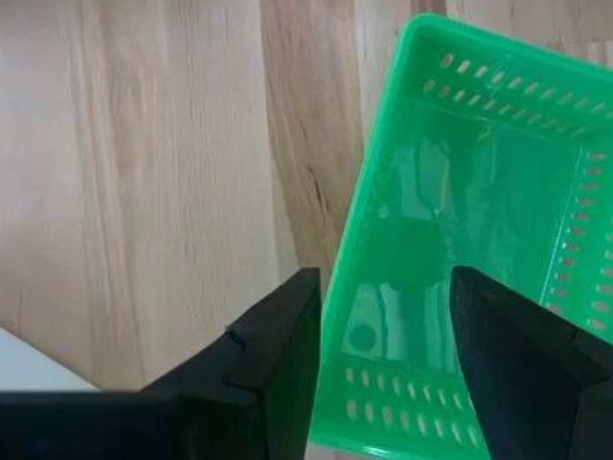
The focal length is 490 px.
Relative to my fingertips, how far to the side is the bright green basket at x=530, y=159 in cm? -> 7.5 centimeters to the right
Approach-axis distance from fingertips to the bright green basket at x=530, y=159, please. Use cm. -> 12.7 centimeters
